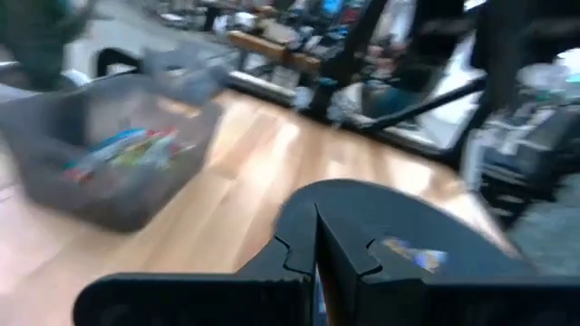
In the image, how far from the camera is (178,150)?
37.2 cm

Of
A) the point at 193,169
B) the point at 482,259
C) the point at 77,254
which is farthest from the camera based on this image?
the point at 482,259

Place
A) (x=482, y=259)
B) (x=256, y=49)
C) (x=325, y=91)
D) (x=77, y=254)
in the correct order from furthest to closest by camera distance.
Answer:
(x=256, y=49) → (x=325, y=91) → (x=482, y=259) → (x=77, y=254)

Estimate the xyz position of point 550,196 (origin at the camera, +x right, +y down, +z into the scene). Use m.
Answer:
(0.658, 0.080, 0.740)

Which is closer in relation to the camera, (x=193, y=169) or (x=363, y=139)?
(x=193, y=169)

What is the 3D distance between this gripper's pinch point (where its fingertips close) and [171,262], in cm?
20.4

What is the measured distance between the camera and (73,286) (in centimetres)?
21.7

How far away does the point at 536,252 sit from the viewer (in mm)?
2090

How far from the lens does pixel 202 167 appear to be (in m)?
0.403

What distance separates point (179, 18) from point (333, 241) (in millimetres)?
6309

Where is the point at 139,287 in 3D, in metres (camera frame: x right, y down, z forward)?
(-0.017, 0.014, 0.033)

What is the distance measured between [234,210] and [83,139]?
19.7cm

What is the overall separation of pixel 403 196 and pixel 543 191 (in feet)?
1.638

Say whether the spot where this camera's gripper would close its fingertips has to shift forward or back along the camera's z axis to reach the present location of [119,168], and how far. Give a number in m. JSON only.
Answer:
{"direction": "forward", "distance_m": 0.128}

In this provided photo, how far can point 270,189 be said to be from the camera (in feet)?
1.355

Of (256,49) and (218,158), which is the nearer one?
(218,158)

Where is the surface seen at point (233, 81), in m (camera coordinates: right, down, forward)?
(-0.151, -0.214, 0.748)

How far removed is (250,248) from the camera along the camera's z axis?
0.307 metres

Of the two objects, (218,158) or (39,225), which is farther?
(218,158)

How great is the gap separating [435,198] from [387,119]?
24.8 cm

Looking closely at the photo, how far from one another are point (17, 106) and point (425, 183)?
63.5 centimetres

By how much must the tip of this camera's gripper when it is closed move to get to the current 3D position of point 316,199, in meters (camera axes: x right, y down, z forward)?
(0.024, 0.029, 0.305)

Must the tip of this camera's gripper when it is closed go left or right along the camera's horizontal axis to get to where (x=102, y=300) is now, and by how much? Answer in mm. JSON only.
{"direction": "left", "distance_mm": 32}

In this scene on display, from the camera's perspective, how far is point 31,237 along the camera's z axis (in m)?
0.240

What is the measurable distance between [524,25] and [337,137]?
0.497 meters

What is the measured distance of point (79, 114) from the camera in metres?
0.328

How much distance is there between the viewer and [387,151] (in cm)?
70.9
